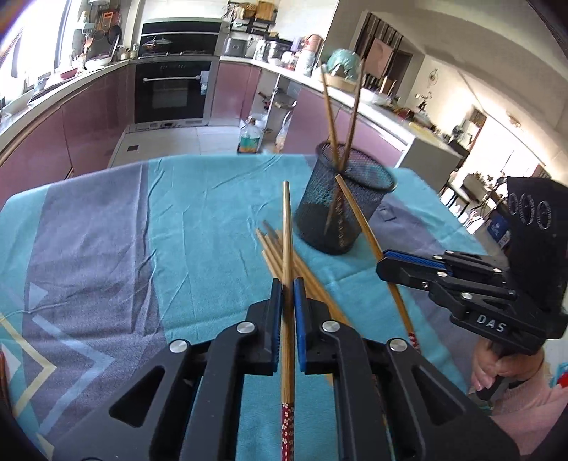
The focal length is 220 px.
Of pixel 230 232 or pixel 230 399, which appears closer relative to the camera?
pixel 230 399

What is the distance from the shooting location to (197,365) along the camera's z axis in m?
0.063

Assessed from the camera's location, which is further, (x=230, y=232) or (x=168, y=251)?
(x=230, y=232)

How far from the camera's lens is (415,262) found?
0.133 m

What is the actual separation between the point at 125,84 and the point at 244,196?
2157mm

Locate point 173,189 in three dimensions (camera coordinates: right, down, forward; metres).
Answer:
(-0.134, -0.048, 0.234)

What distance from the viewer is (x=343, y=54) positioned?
3.896 ft

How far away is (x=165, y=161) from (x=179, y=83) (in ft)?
6.663

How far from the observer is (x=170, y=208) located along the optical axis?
21.5cm

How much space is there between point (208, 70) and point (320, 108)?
4.566ft

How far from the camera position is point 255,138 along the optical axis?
164.0 cm

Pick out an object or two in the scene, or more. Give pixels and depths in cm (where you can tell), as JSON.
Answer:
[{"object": "oven", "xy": [174, 92], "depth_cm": 160.6}, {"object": "black mesh cup", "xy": [343, 203]}]

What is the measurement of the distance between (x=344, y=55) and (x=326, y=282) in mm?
1690

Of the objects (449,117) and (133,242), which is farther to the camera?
(449,117)

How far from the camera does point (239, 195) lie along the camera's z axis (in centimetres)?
26.2

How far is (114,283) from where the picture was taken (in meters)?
0.140

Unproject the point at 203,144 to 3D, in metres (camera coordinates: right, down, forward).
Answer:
(-0.734, -0.759, 1.756)

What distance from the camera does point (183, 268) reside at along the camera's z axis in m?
0.175
